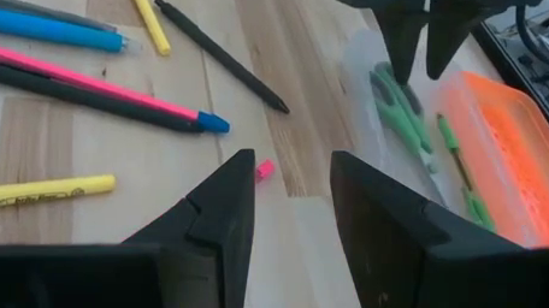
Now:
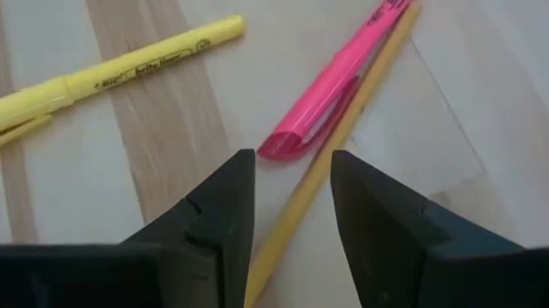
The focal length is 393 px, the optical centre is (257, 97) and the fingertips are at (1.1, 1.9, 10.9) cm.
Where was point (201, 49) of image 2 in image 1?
[75, 195]
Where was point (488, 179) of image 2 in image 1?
out of view
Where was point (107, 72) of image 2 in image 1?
out of view
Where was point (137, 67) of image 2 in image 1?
[18, 197]
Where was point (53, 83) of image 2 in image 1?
out of view
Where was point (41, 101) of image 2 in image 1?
out of view
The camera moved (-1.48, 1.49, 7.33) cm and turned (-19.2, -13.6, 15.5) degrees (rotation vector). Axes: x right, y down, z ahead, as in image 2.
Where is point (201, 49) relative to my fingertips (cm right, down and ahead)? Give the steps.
Match in image 1: (75, 195)
Lens distortion: small
Corrected for the turn = (75, 195) rotated by (19.2, 13.6, -15.5) degrees = (195, 88)
Parallax in y = 88 - 49 = 39 px
Pixels from centre = 88 - 97 = -9 px
Depth = (focal length * move down - pixels from centre * move ahead) / parallax = (393 * 1.49 - (-9) * 7.33) / 39 = (585.57 - (-65.97)) / 39 = 651.54 / 39 = 16.7 cm
Right of the camera = (x - centre x) * depth / focal length = (201 - 257) * 16.7 / 393 = -2.4 cm
Down from the camera = (y - centre y) * depth / focal length = (49 - 97) * 16.7 / 393 = -2.0 cm
Offset = (right, down, depth) - fingertips = (-2.4, -2.0, 16.7) - (1.1, 1.9, 10.9) = (-3.5, -3.9, 5.8) cm
Between the fingers? no
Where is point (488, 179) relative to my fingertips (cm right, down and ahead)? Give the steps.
Match in image 1: out of view, so can't triangulate
Depth ~ 15.8 cm
Right of the camera = (x - centre x) * depth / focal length = (488 - 257) * 15.8 / 393 = 9.3 cm
Down from the camera = (y - centre y) * depth / focal length = (179 - 97) * 15.8 / 393 = 3.3 cm
Offset = (right, down, depth) - fingertips = (9.3, 3.3, 15.8) - (1.1, 1.9, 10.9) = (8.2, 1.4, 4.9) cm
Between the fingers? no
